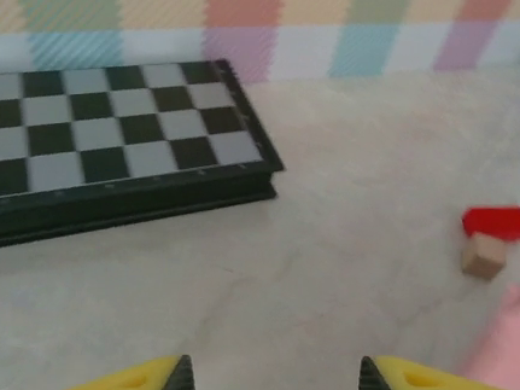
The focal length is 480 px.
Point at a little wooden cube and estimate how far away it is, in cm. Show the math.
Pixel: (484, 257)
Edge pixels: (478, 278), (490, 236)
Size in pixels = √((490 - 478)² + (278 - 236)²) = 44 px
Actual size ≈ 4.2 cm
Depth = focal length · actual size / size in pixels = 480 · 4.2 / 44 = 45.8 cm
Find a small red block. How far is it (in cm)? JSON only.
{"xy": [497, 225], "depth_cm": 48.0}
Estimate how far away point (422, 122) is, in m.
0.610
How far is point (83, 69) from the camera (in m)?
0.484
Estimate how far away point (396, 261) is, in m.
0.454
